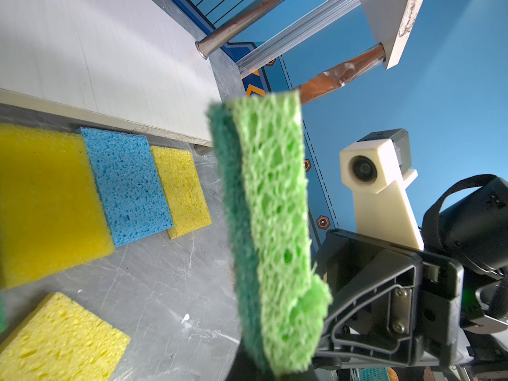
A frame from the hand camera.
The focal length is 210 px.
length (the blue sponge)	12.0 cm
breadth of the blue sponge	7.3 cm
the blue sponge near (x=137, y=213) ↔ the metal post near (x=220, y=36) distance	30.8 cm
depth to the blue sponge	24.5 cm
